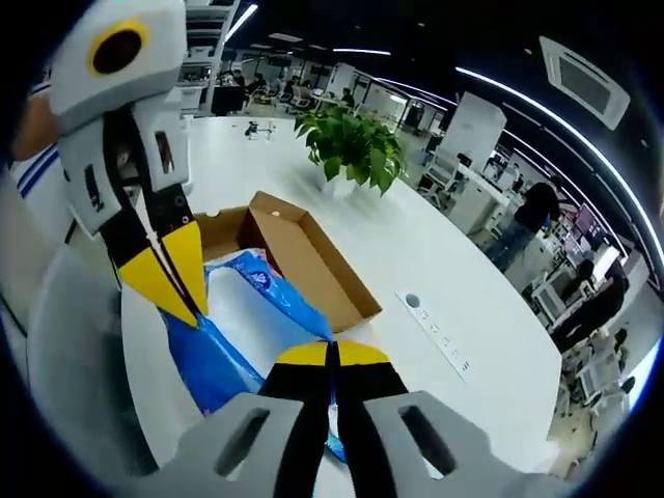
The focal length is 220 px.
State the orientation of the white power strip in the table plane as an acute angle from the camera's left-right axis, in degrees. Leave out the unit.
56
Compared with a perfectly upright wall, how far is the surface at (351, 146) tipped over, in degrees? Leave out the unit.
5
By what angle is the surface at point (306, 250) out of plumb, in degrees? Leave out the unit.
61
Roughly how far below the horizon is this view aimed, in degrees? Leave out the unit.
40
